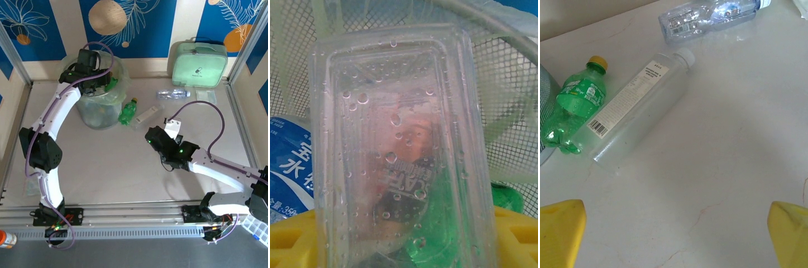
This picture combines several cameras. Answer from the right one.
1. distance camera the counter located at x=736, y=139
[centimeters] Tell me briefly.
The camera is separated from the counter located at x=736, y=139 by 28.1 centimeters.
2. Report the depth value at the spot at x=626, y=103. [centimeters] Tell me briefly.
The distance from the camera to the spot at x=626, y=103 is 27.5 centimeters.
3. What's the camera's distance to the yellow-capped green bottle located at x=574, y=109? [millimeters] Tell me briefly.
The z-distance from the camera to the yellow-capped green bottle located at x=574, y=109 is 298 millimeters.
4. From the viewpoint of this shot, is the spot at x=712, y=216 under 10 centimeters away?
No.
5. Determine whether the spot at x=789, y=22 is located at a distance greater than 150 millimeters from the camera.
Yes.
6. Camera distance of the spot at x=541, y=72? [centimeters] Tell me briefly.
The distance from the camera to the spot at x=541, y=72 is 32.3 centimeters.
